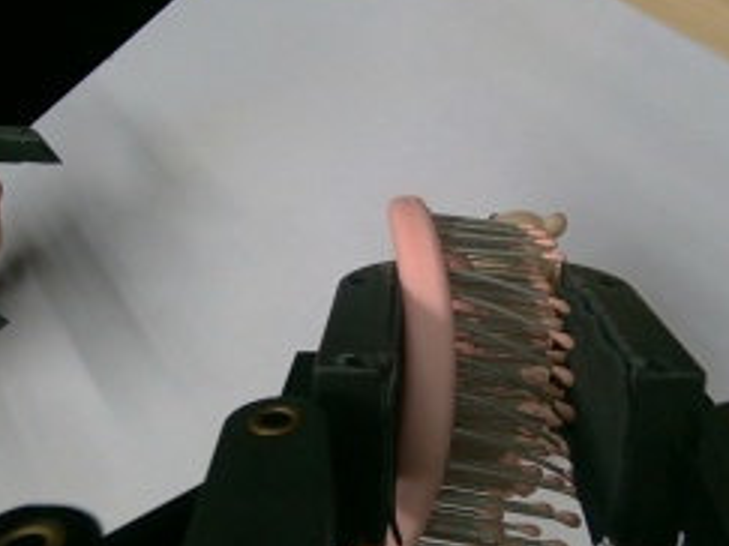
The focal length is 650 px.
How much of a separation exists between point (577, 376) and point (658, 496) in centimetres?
2.1

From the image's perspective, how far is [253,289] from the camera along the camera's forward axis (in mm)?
385

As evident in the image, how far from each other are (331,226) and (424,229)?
0.277 metres

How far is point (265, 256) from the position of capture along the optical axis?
0.391 m

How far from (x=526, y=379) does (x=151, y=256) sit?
36.5 cm

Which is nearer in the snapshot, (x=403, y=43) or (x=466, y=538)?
(x=466, y=538)

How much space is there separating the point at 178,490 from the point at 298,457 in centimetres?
32.2

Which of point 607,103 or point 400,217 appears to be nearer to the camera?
point 400,217

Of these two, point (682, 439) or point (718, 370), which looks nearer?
point (682, 439)

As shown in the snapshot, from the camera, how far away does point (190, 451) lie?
0.363 metres

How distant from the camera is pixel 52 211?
47.5 cm

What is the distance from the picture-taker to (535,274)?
0.113 metres

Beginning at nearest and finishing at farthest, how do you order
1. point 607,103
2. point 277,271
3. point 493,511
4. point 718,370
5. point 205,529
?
point 205,529 → point 493,511 → point 718,370 → point 607,103 → point 277,271

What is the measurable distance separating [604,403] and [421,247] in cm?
3.6

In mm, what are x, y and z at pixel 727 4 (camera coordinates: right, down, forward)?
(209, -155, 357)

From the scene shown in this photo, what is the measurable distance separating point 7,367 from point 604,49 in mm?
416

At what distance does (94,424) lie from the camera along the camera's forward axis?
0.394m

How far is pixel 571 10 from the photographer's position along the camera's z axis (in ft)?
1.217

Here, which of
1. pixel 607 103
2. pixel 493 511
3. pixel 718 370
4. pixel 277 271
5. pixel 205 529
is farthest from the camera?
pixel 277 271

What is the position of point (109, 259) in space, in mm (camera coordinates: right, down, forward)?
(-165, -9, 438)

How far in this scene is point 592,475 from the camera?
0.085m

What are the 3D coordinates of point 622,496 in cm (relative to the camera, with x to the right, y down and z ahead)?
(3.1, 2.6, 7.5)

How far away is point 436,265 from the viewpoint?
0.317ft
